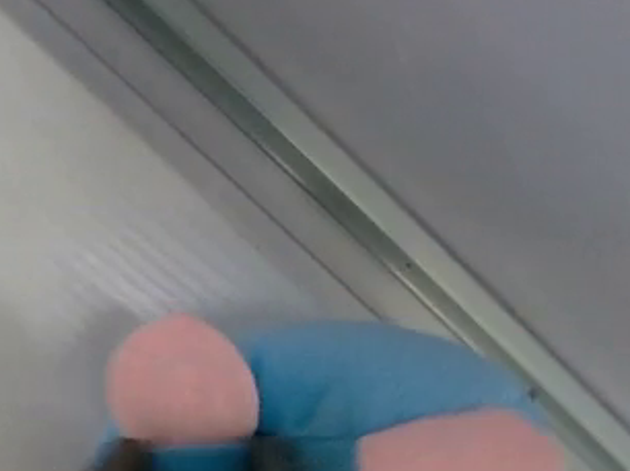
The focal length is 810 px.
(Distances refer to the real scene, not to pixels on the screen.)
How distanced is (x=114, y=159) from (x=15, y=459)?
0.07m

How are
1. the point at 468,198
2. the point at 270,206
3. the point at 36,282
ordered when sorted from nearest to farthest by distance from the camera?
1. the point at 36,282
2. the point at 270,206
3. the point at 468,198

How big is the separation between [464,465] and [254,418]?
0.122ft

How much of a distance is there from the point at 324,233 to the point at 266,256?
0.02 metres

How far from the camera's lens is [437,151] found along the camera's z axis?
0.23 meters

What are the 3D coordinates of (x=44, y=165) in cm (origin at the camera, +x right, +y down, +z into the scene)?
(-6.0, -1.6, 17.5)

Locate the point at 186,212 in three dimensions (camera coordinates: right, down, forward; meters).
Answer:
(-0.030, -0.005, 0.186)

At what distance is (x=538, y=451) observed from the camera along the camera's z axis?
145 millimetres

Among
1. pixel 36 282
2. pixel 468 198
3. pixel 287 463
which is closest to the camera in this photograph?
pixel 287 463

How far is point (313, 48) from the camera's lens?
21.9cm

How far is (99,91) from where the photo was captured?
18.1 centimetres

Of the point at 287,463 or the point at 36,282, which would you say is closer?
the point at 287,463

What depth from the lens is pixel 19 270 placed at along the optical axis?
0.563ft

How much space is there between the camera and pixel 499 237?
23.1 centimetres

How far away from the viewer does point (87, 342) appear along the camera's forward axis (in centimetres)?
17.6

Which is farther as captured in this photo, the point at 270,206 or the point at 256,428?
the point at 270,206

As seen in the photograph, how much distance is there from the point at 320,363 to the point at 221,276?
0.168 feet

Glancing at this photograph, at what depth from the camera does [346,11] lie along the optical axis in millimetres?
211

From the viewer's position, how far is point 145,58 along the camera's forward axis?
0.19m

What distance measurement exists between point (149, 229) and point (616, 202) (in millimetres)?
117

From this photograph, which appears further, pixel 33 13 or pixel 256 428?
pixel 33 13

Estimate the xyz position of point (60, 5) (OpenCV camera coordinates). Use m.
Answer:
(-0.058, -0.052, 0.185)
